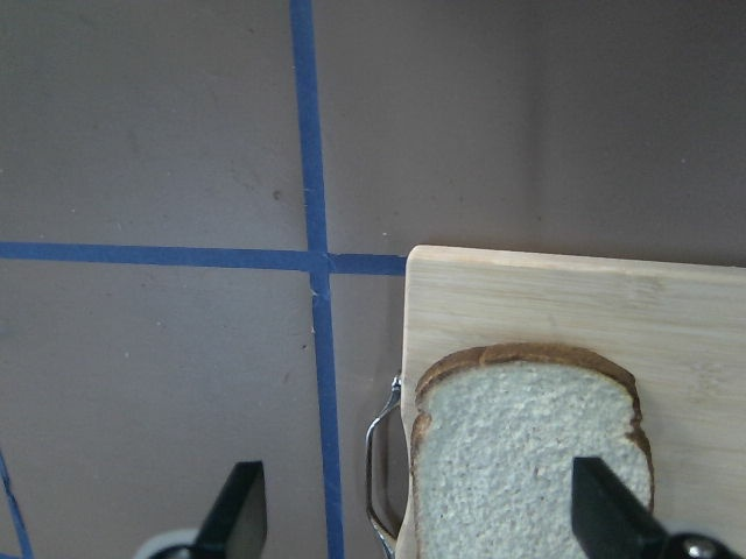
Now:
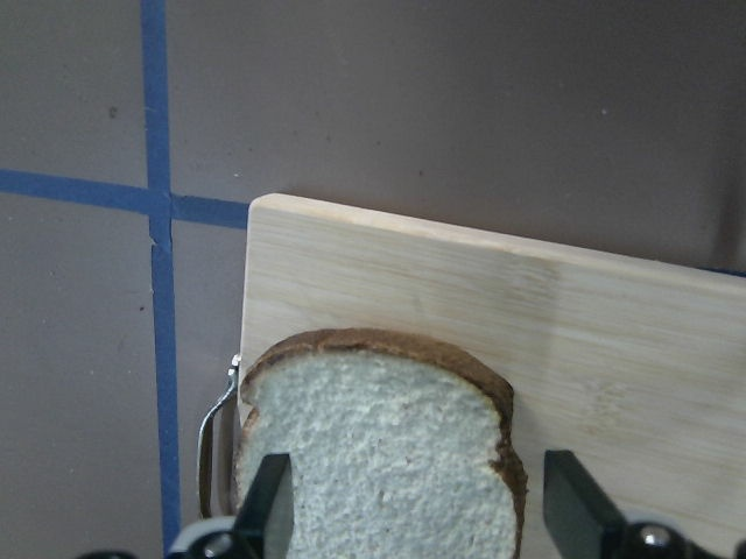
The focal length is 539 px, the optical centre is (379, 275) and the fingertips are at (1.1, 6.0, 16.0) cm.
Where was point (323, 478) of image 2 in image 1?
[486, 463]
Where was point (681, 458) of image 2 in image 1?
out of view
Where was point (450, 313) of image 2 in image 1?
[579, 324]
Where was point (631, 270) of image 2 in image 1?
[720, 277]
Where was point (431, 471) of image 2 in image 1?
[577, 447]
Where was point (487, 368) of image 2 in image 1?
[613, 363]
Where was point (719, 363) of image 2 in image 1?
out of view
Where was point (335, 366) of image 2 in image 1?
[494, 375]
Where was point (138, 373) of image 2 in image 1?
[302, 399]
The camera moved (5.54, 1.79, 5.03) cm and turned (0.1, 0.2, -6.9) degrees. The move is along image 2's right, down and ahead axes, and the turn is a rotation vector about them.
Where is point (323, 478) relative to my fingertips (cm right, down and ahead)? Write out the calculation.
Same point in image 1: (486, 463)
Lens distortion: small
Corrected for the turn = (486, 463) rotated by (-0.1, -0.2, 6.9) degrees = (461, 475)
Disparity in x = 461 − 323 = 138 px
Pixels from centre = 461 − 379 = 82 px
Depth = (focal length × move right − pixels from centre × move ahead) ÷ disparity = (539 × 5.54 − 82 × 5.03) ÷ 138 = (2986.06 − 412.46) ÷ 138 = 2573.6 ÷ 138 = 18.6 cm
Right of the camera = (x − centre x) × depth ÷ focal length = (323 − 379) × 18.6 ÷ 539 = -1.9 cm
Down from the camera = (y − centre y) × depth ÷ focal length = (478 − 275) × 18.6 ÷ 539 = 7.0 cm
Offset = (right, down, depth) − fingertips = (-1.9, 7.0, 18.6) − (1.1, 6.0, 16.0) = (-3.0, 1.0, 2.6) cm
Between the fingers? no
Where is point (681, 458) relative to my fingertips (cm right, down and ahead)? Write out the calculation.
Same point in image 1: out of view, so can't triangulate
Depth ≈ 16.3 cm
Right of the camera = (x − centre x) × depth ÷ focal length = (681 − 379) × 16.3 ÷ 539 = 9.1 cm
Down from the camera = (y − centre y) × depth ÷ focal length = (458 − 275) × 16.3 ÷ 539 = 5.5 cm
Offset = (right, down, depth) − fingertips = (9.1, 5.5, 16.3) − (1.1, 6.0, 16.0) = (8.0, -0.5, 0.3) cm
Between the fingers? no
